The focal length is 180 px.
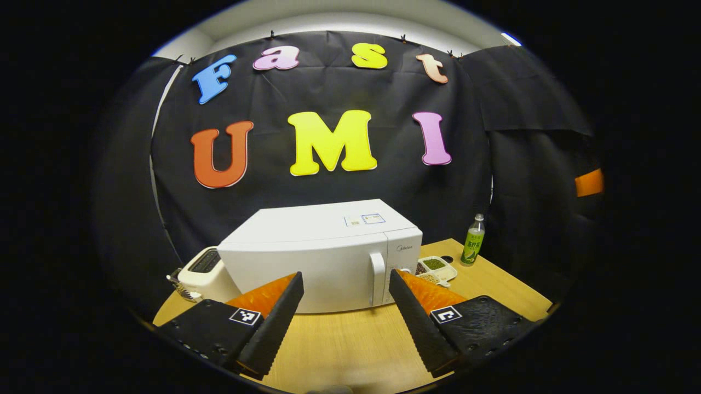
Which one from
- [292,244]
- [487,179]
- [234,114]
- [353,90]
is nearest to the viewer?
[292,244]

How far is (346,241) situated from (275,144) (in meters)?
0.516

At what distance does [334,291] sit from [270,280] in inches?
5.09

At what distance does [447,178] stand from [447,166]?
0.065 meters

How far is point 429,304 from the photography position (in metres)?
0.082

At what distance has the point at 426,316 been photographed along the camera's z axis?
0.068 metres

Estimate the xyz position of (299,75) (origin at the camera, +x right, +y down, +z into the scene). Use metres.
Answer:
(-0.214, -0.606, 0.547)

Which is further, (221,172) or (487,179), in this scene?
(487,179)

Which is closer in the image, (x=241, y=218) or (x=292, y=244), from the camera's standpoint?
(x=292, y=244)

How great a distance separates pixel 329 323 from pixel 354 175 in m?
0.567

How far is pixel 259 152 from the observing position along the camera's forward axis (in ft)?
1.894

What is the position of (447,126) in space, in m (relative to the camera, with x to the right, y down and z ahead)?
(0.472, -0.404, 0.677)

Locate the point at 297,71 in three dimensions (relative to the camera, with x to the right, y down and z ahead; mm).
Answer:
(-224, -637, 539)

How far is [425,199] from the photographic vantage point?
73.0 cm

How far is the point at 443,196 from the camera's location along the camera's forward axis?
73.8cm

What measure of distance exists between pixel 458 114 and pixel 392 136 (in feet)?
1.382

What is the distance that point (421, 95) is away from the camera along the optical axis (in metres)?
0.655

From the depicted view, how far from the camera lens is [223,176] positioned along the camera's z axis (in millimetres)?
546

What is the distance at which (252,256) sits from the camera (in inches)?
10.20

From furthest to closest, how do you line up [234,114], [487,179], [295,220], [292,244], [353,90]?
1. [487,179]
2. [353,90]
3. [234,114]
4. [295,220]
5. [292,244]

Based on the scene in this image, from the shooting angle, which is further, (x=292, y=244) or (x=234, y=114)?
(x=234, y=114)

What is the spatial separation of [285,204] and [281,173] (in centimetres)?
13.4

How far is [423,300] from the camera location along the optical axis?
89 millimetres
